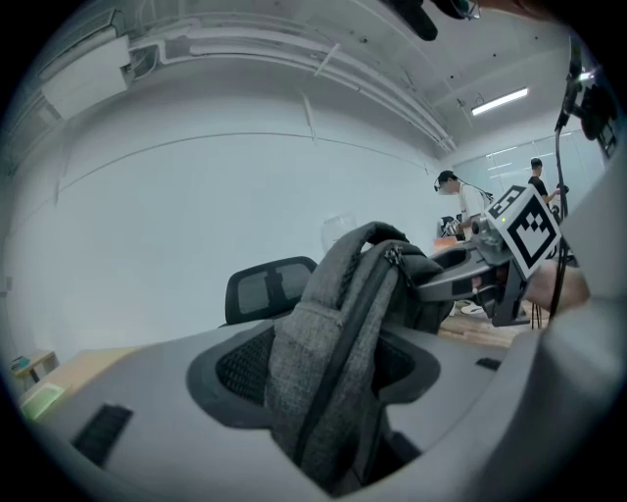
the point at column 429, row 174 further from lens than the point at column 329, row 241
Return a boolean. true
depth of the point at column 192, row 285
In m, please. about 0.758 m
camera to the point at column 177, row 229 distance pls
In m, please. about 0.724 m
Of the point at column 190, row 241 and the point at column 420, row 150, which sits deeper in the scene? the point at column 420, row 150
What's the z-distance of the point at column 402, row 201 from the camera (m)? about 1.663 m
